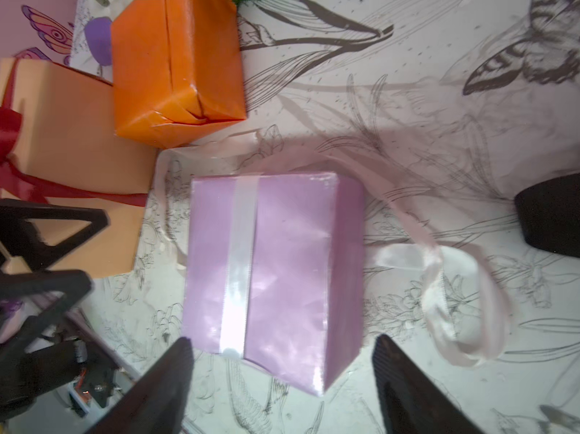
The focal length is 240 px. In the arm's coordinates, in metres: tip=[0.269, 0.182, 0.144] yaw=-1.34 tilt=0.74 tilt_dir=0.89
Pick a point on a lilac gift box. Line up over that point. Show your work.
Lilac gift box: pixel (303, 336)
Where the gripper would land: (335, 308)
Gap right in the picture ≈ -0.018 m
Gap up in the picture ≈ -0.017 m
Picture right, in the arm's axes = (cos(yaw), sin(yaw)) = (cos(-1.34), sin(-1.34)) = (0.229, -0.973)
Picture up, in the arm's axes = (-sin(yaw), cos(yaw)) = (0.973, 0.229)
Move = gap right * picture right + gap up * picture up = -0.018 * (0.229, -0.973) + (-0.017) * (0.973, 0.229) = (-0.021, 0.014) m
New position = tip + move = (0.269, 0.182) + (-0.021, 0.014) = (0.248, 0.196) m
Length of the move = sqrt((-0.021)^2 + 0.014^2) = 0.025 m
Lined up before moving (within 0.02 m)? 0.025 >= 0.02, so no
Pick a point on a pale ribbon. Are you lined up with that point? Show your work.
Pale ribbon: pixel (424, 256)
Where the gripper would land: (335, 308)
Gap right in the picture ≈ 0.051 m
Gap up in the picture ≈ 0.028 m
Picture right, in the arm's axes = (cos(yaw), sin(yaw)) = (cos(-1.34), sin(-1.34)) = (0.229, -0.973)
Picture up, in the arm's axes = (-sin(yaw), cos(yaw)) = (0.973, 0.229)
Move = gap right * picture right + gap up * picture up = 0.051 * (0.229, -0.973) + 0.028 * (0.973, 0.229) = (0.039, -0.043) m
New position = tip + move = (0.269, 0.182) + (0.039, -0.043) = (0.308, 0.139) m
Length of the move = sqrt(0.039^2 + (-0.043)^2) = 0.058 m
Lined up (within 0.02 m)? 0.058 >= 0.02, so no
